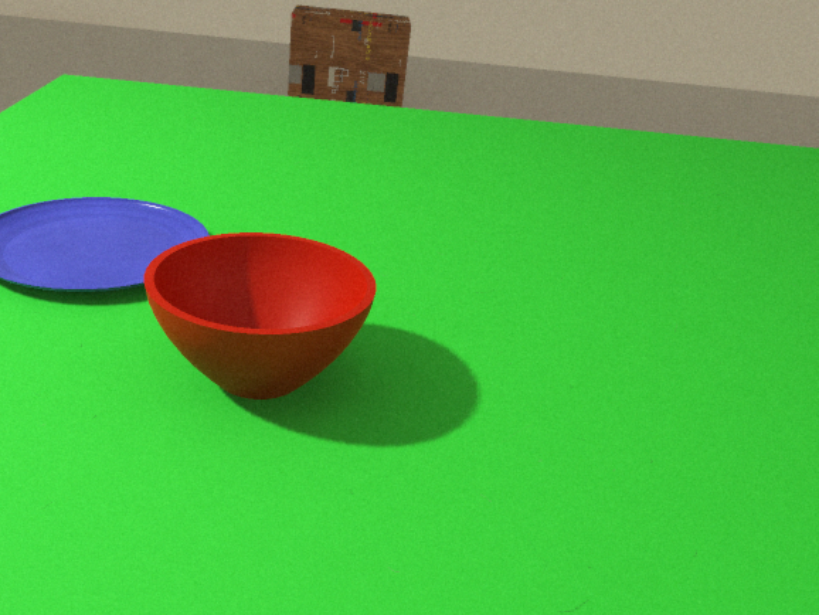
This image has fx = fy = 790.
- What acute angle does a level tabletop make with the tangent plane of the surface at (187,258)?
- 78°
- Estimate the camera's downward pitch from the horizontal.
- 27°
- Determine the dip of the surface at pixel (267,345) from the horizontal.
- 78°
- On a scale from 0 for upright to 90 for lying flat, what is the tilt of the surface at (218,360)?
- 26°
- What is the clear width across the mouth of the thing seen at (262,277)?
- 3.9 in
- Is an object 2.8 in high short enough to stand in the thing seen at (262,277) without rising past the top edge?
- no
